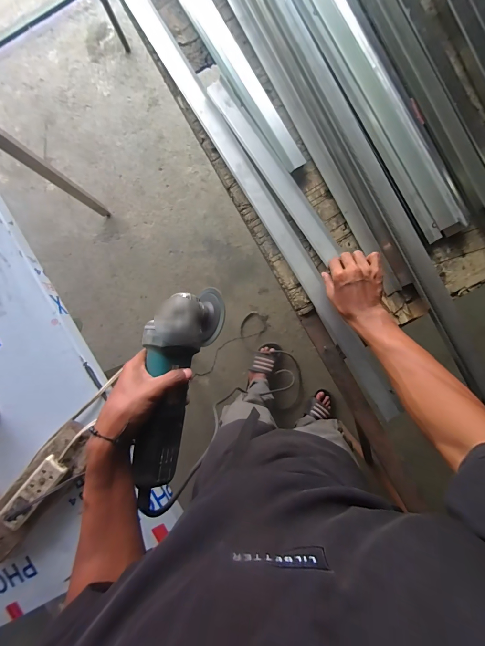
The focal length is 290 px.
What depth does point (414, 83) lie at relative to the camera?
0.545m

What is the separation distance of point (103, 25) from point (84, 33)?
3.90 inches

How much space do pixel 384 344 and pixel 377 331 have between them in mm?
24

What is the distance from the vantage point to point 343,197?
1.859 ft

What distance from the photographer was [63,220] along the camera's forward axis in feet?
4.434

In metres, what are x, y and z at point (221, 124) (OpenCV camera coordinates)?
(-0.042, -0.388, 0.569)

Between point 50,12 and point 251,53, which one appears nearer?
point 251,53

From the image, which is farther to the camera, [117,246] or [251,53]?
[117,246]

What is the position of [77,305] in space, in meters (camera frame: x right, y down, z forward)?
(-0.797, -0.084, 1.408)

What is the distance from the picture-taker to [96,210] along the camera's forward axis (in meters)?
1.294

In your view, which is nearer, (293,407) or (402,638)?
(402,638)

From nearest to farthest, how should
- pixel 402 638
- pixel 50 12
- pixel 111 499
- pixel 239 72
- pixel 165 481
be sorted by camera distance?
pixel 402 638 → pixel 111 499 → pixel 165 481 → pixel 239 72 → pixel 50 12

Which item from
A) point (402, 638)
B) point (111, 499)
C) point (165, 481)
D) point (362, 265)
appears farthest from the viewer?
point (362, 265)

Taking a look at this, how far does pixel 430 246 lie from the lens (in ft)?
1.849

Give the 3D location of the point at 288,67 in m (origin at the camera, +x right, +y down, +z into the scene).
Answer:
(0.088, -0.486, 0.554)

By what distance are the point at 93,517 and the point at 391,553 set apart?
0.312 m

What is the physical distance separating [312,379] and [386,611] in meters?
1.162

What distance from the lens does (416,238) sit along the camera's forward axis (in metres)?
0.543

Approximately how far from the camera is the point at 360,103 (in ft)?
1.819

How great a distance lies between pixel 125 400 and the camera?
360mm

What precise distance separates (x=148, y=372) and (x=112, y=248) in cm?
117.6

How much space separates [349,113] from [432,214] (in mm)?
246

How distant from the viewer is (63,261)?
4.476 feet
